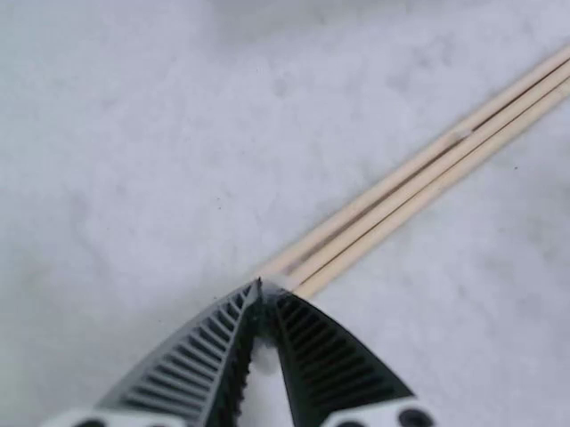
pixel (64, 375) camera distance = 143mm
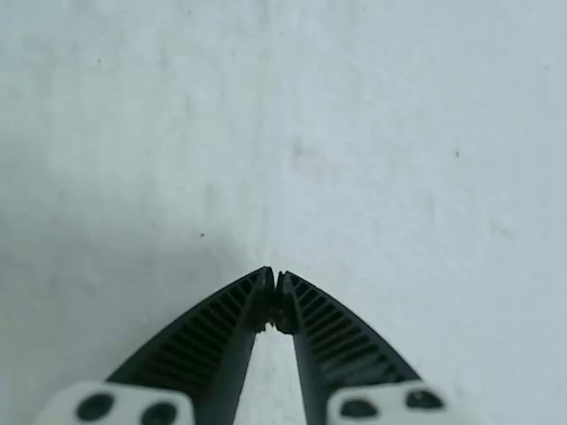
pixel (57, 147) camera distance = 127mm
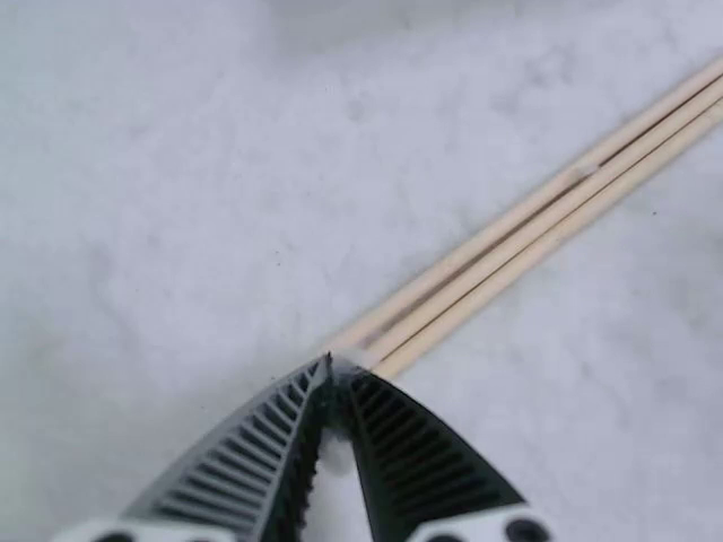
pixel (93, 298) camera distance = 161mm
